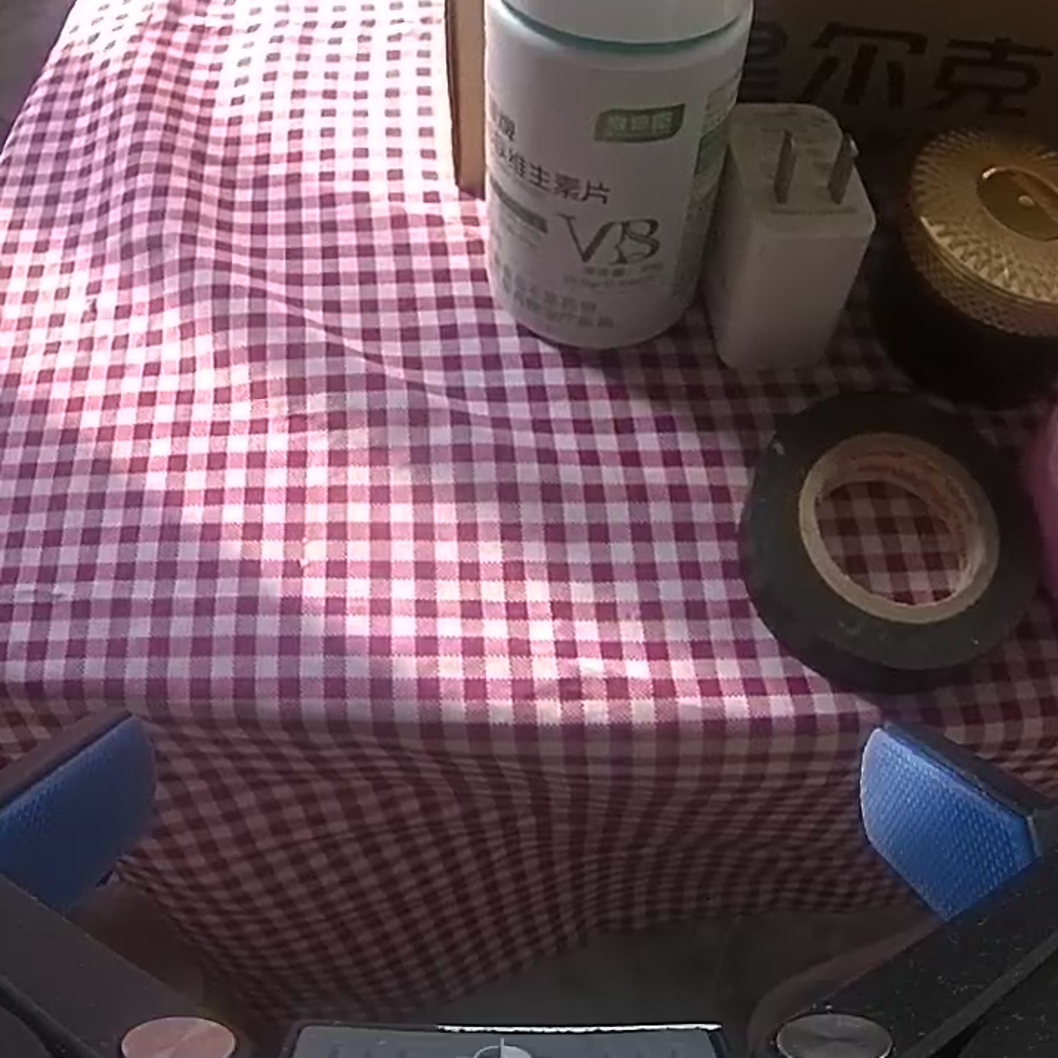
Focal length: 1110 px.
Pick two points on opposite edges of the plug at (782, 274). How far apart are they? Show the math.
Physical size: about 6.1 cm
Endpoints: (765, 374), (813, 107)
Size in the image = sqrt((813 - 765)^2 + (374 - 107)^2) = 271 px
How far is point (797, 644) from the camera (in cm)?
20.6
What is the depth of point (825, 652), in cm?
20.2
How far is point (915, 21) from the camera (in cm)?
23.1
